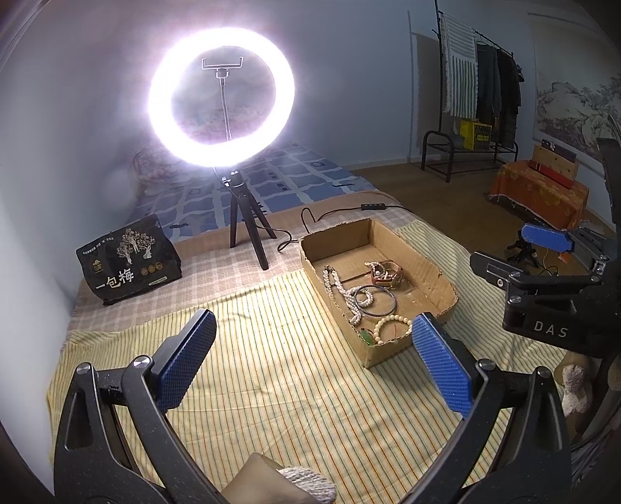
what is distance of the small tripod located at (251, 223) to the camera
Roughly 47.0 cm

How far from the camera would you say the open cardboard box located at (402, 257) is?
Roughly 42.1 cm

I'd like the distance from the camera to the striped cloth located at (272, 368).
Roughly 30.0 cm

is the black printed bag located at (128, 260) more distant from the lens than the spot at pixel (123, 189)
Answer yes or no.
No

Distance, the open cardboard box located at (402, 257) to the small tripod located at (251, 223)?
Roughly 30.1 cm

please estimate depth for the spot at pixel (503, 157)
Roughly 226.7 cm

